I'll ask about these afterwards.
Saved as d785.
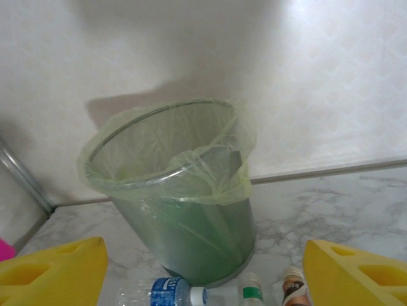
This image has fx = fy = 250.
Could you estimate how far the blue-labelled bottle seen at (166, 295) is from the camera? The blue-labelled bottle seen at (166, 295) is at a depth of 417mm.
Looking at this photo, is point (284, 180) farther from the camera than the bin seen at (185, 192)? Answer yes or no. Yes
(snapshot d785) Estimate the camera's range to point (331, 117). In camera coordinates, point (331, 117) has a depth of 562mm.
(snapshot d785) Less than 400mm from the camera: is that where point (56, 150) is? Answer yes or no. No
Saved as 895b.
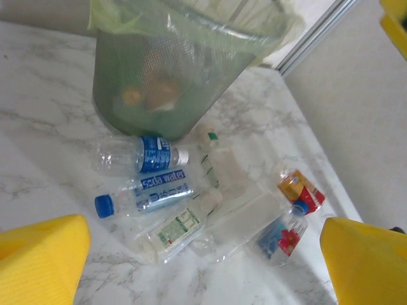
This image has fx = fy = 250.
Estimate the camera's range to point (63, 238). The depth of point (63, 238) is 80mm.
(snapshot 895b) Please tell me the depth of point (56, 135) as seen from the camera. In camera coordinates, point (56, 135) has a depth of 408mm.
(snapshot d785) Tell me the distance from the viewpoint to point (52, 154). From where the picture was taken, point (52, 154) is about 762mm away.
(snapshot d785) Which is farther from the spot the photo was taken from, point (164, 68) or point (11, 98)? Looking at point (164, 68) and point (11, 98), the one further back is point (11, 98).
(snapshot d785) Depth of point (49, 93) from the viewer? The z-distance from the camera to point (49, 93) is 635mm.
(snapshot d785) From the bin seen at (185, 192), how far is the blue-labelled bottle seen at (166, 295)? From the bin seen at (185, 192) to the blue-labelled bottle seen at (166, 295) it is 214mm.
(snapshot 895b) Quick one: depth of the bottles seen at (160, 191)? Seen from the camera, the bottles seen at (160, 191) lies at a depth of 381mm.
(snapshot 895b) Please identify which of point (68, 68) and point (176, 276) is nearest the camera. Of point (68, 68) and point (176, 276), the lower depth value goes to point (176, 276).
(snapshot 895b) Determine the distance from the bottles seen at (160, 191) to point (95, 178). A straight line from the bottles seen at (160, 191) to point (95, 178) would be 112mm long.
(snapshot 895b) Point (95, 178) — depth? The depth of point (95, 178) is 402mm.
